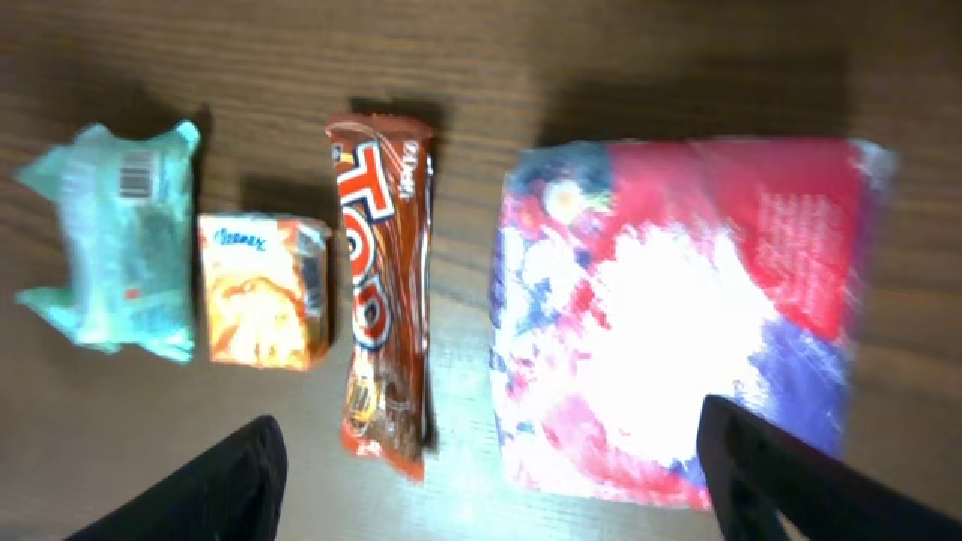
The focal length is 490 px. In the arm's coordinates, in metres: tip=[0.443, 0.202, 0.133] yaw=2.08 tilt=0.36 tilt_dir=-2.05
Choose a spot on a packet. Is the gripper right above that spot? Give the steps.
Packet: pixel (379, 143)
Where the gripper would land: (523, 336)
Gap right in the picture ≈ -0.063 m
Gap up in the picture ≈ 0.071 m
Picture right, in the arm's axes = (cos(yaw), sin(yaw)) = (cos(2.08), sin(2.08)) = (-0.487, 0.873)
Picture up, in the arm's axes = (-sin(yaw), cos(yaw)) = (-0.873, -0.487)
Move = gap right * picture right + gap up * picture up = -0.063 * (-0.487, 0.873) + 0.071 * (-0.873, -0.487) = (-0.031, -0.090) m
New position = tip + move = (0.443, 0.202) + (-0.031, -0.090) = (0.412, 0.112) m
Length of the move = sqrt((-0.031)^2 + (-0.090)^2) = 0.095 m
Lined up (within 0.02 m)? 0.095 >= 0.02, so no
